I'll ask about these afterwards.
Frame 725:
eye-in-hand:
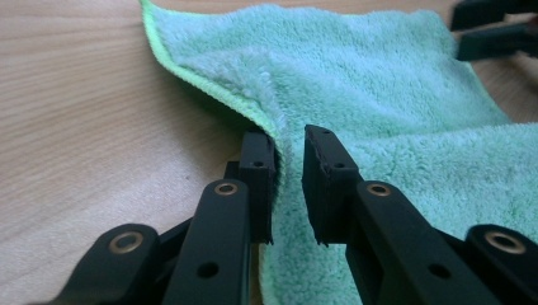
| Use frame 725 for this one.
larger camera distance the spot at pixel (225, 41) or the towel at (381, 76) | The towel at (381, 76). |
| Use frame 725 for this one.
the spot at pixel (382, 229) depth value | 2.4 inches. |
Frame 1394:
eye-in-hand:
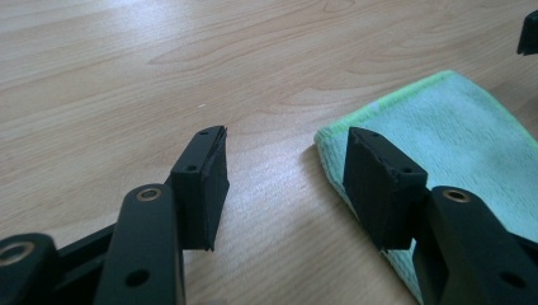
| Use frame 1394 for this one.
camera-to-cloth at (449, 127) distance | 5.5 inches. |
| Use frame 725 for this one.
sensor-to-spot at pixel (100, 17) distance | 5.5 inches. |
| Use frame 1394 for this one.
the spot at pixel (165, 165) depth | 4.8 inches. |
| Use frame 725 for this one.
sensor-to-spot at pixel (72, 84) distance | 4.8 inches. |
